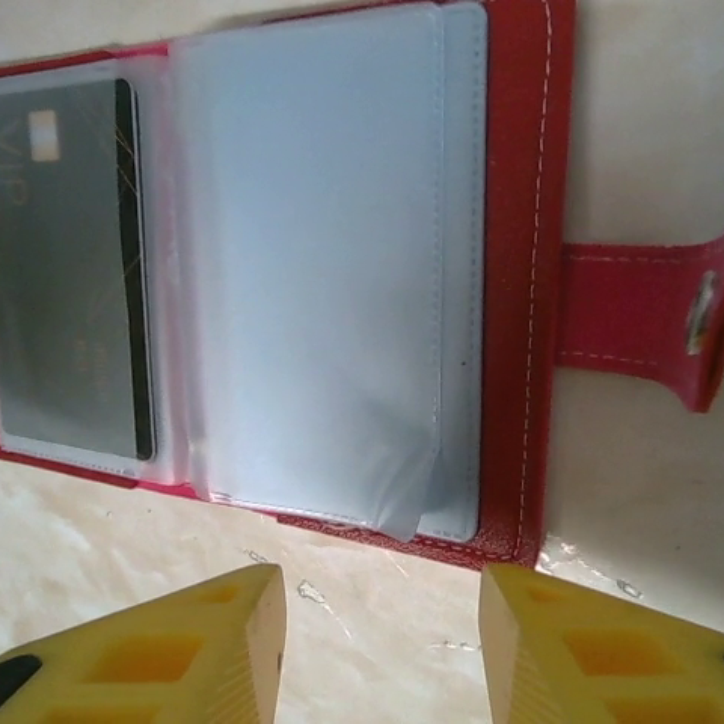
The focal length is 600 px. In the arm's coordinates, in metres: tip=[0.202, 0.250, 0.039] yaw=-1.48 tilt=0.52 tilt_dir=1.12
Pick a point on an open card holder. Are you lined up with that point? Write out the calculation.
Open card holder: pixel (518, 227)
Spot straight below the gripper: (445, 520)
Offset right in the picture ≈ 0.012 m
Offset up in the picture ≈ 0.056 m
Picture right, in the arm's axes = (cos(yaw), sin(yaw)) = (cos(-1.48), sin(-1.48)) = (0.091, -0.996)
Picture up, in the arm's axes = (-sin(yaw), cos(yaw)) = (0.996, 0.091)
Move = offset right × picture right + offset up × picture up = 0.012 × (0.091, -0.996) + 0.056 × (0.996, 0.091) = (0.057, -0.007) m
Target = tip + move = (0.202, 0.250) + (0.057, -0.007) = (0.259, 0.243) m
Distance to move = √(0.057² + (-0.007)²) = 0.057 m
Lined up (within 0.02 m)? 0.057 ≥ 0.02, so no
